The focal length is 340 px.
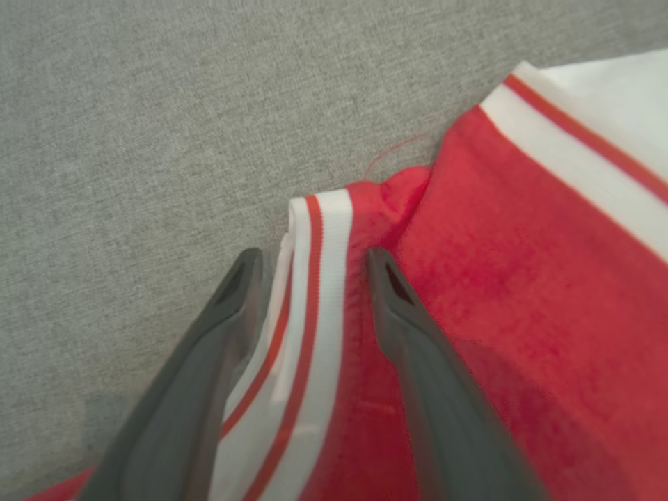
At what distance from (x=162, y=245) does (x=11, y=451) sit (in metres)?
0.10

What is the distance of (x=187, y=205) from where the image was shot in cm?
11.5

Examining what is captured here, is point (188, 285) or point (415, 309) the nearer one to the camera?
point (415, 309)

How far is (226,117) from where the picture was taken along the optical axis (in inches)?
4.57

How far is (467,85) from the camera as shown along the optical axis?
11.6 centimetres

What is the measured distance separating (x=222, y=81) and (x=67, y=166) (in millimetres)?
67

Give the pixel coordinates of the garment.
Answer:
(521, 277)

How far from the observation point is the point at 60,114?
11.7 cm

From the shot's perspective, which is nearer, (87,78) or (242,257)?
(242,257)

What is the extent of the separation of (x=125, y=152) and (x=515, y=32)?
0.14 metres

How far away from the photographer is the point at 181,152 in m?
0.12

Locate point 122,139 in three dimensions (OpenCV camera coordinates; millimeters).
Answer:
(-78, -41, 116)

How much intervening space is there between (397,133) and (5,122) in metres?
0.15

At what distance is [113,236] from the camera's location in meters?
0.11

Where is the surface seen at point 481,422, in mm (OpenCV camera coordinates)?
(26, 31, 63)

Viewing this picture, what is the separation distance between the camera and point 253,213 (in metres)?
0.11

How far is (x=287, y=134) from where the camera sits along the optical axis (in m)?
0.12
